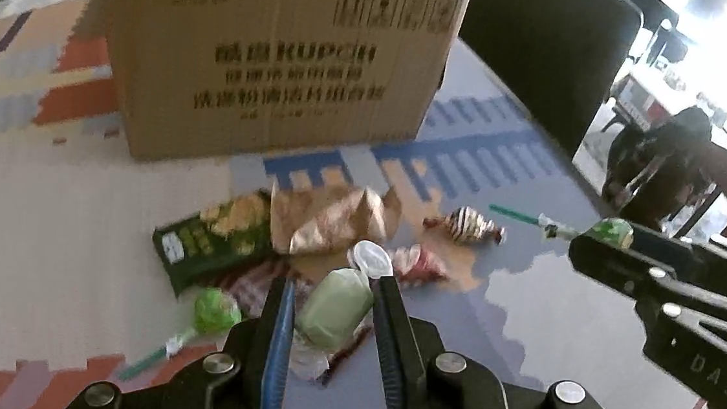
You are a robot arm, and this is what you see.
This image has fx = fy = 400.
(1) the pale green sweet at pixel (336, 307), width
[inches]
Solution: 0.7 in.
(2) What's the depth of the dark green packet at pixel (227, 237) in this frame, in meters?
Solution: 0.232 m.
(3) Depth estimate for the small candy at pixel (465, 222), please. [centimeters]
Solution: 26.3 cm.
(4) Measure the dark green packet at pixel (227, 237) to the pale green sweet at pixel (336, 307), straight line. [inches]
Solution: 5.2 in.
